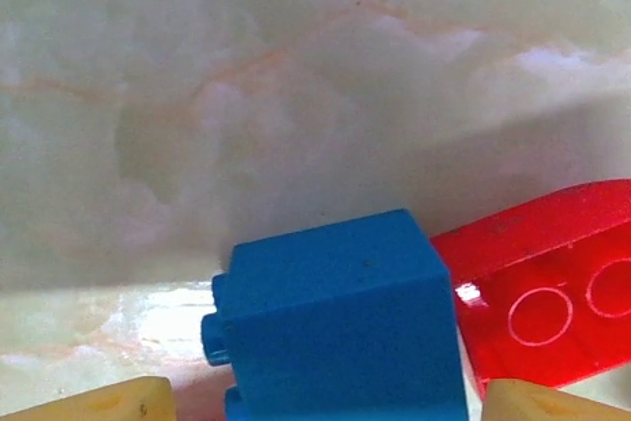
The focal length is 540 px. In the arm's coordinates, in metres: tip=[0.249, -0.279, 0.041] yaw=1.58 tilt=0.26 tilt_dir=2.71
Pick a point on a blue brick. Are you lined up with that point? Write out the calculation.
Blue brick: pixel (335, 334)
Spot straight below the gripper: (327, 371)
Offset right in the image ~ 0.001 m
Offset up in the image ~ 0.010 m
Image right, in the arm's axes = (cos(yaw), sin(yaw)) = (cos(1.58), sin(1.58)) = (-0.009, 1.000)
Image up, in the arm's axes = (-sin(yaw), cos(yaw)) = (-1.000, -0.009)
Move = offset right * image right + offset up * image up = 0.001 * (-0.009, 1.000) + 0.010 * (-1.000, -0.009) = (-0.010, 0.001) m
Goal = tip + move = (0.249, -0.279) + (-0.010, 0.001) = (0.239, -0.278) m
Length of the move = sqrt((-0.010)**2 + 0.001**2) = 0.010 m
Lined up (within 0.02 m)? 0.010 < 0.02, so yes
